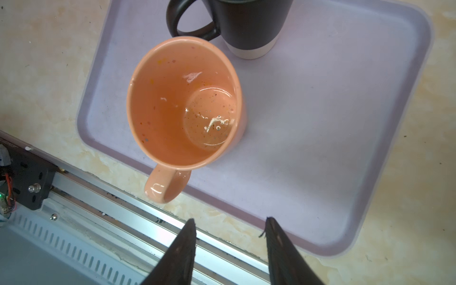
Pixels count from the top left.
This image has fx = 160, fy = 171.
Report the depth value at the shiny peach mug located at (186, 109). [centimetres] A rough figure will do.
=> 21
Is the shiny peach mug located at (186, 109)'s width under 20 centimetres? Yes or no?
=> yes
